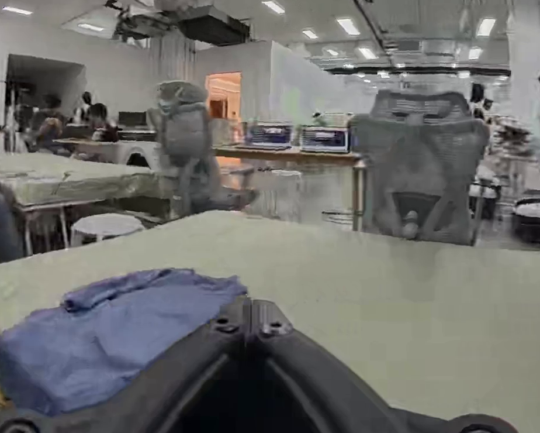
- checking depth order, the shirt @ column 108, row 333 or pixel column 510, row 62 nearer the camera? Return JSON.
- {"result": "shirt @ column 108, row 333"}
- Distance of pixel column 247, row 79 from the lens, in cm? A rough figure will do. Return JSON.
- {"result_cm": 724}
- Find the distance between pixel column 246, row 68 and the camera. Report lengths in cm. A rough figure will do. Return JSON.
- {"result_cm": 717}
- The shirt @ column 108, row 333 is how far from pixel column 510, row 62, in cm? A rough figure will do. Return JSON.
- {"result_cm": 662}
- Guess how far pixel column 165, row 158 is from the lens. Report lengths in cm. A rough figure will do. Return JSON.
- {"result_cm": 203}
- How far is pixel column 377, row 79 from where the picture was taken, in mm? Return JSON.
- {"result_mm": 7778}
